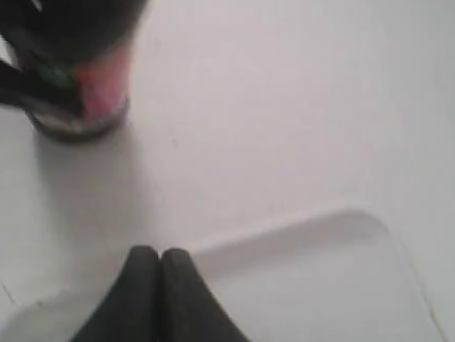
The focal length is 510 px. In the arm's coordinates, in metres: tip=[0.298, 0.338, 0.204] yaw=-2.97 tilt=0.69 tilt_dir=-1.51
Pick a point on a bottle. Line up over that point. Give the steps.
Bottle: at (74, 20)
Where the gripper would land: (122, 313)
Gap right in the picture ≈ -0.027 m
Gap up in the picture ≈ 0.097 m
Picture right, in the arm's axes = (cos(yaw), sin(yaw)) = (cos(-2.97), sin(-2.97)) = (-0.985, -0.171)
Picture up, in the arm's axes = (-sin(yaw), cos(yaw)) = (0.171, -0.985)
Move = gap right * picture right + gap up * picture up = -0.027 * (-0.985, -0.171) + 0.097 * (0.171, -0.985) = (0.043, -0.091) m
New position = tip + move = (0.298, 0.338) + (0.043, -0.091) = (0.341, 0.247) m
Length of the move = sqrt(0.043^2 + (-0.091)^2) = 0.101 m
Lined up before moving (within 0.02 m)? 0.101 >= 0.02, so no
